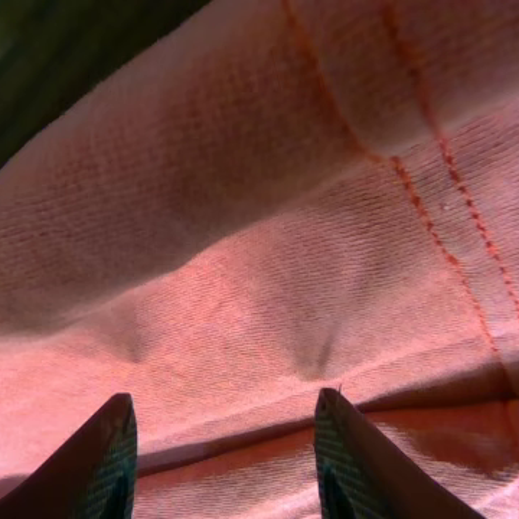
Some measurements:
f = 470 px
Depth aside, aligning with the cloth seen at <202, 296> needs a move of 0.4 cm left and 2.7 cm up.
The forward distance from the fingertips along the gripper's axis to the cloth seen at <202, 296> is 0.8 cm.
